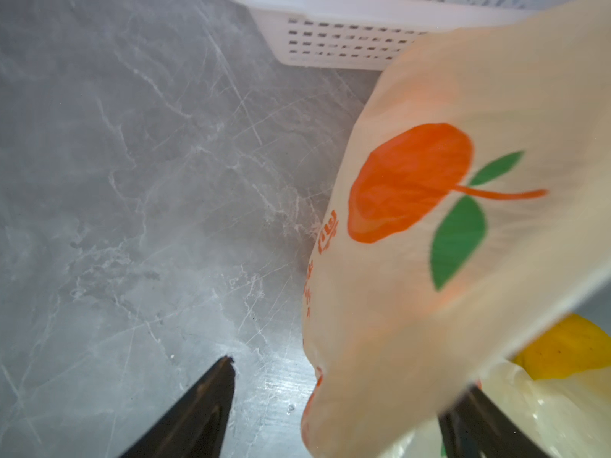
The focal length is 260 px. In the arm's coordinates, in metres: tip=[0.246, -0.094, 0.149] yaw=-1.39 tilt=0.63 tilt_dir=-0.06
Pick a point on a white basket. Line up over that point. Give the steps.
White basket: at (339, 34)
Where the gripper would land: (310, 307)
Error right in the picture: about 0.012 m
Error up in the picture: about 0.178 m
Picture right, in the arm's axes = (cos(yaw), sin(yaw)) = (cos(-1.39), sin(-1.39)) = (0.180, -0.984)
Picture up, in the arm's axes = (-sin(yaw), cos(yaw)) = (0.984, 0.180)
Move = error right * picture right + error up * picture up = 0.012 * (0.180, -0.984) + 0.178 * (0.984, 0.180) = (0.177, 0.020) m
Target = tip + move = (0.246, -0.094) + (0.177, 0.020) = (0.423, -0.074) m
Length of the move = sqrt(0.177^2 + 0.020^2) = 0.178 m
Lined up before the move (within 0.02 m)? 0.178 >= 0.02, so no
